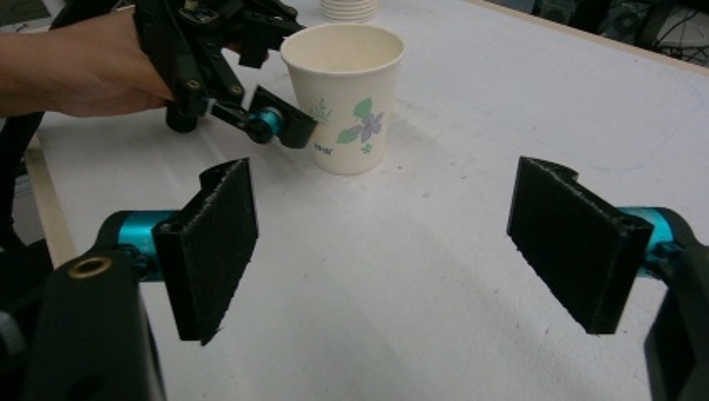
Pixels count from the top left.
the cup seen at (340, 55) width (real) = 0.058 meters
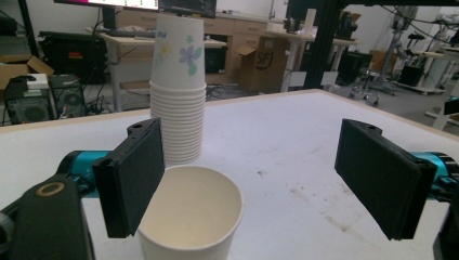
the top cup seen at (178, 70) width (real) = 0.058 meters
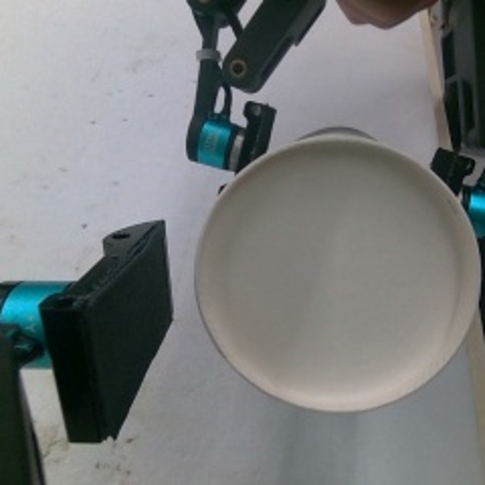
the white paper cup width (real) = 0.052 meters
